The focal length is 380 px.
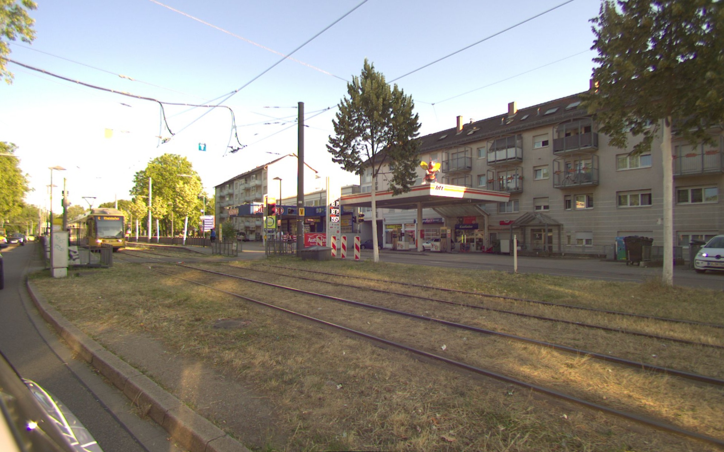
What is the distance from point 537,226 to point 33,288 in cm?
3616

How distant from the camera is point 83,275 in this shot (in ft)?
42.1

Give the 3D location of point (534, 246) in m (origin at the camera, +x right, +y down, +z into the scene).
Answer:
(16.96, 2.01, 35.81)

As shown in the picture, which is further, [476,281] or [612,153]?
[612,153]

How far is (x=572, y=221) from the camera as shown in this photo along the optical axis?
33006 mm

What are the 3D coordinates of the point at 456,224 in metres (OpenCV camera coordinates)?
(11.33, 0.00, 42.45)

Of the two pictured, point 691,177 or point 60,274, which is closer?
point 60,274

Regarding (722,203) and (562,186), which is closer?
(722,203)

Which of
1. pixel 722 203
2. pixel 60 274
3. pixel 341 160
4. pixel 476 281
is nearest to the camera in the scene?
pixel 476 281

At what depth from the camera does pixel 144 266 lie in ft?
57.0

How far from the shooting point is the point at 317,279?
12.0m

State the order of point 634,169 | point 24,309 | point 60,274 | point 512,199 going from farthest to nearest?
1. point 512,199
2. point 634,169
3. point 60,274
4. point 24,309

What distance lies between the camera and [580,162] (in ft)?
107

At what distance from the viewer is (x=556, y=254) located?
103 ft

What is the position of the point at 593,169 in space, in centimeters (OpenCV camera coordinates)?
(1964, -446, 3115)

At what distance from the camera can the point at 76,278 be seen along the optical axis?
454 inches

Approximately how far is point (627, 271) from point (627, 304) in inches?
396

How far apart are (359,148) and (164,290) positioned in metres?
9.23

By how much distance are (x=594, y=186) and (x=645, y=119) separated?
25.6 meters

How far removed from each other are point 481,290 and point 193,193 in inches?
1322

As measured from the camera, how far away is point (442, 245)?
33192 mm

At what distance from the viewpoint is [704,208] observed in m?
26.3

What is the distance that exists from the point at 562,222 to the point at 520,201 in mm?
4416
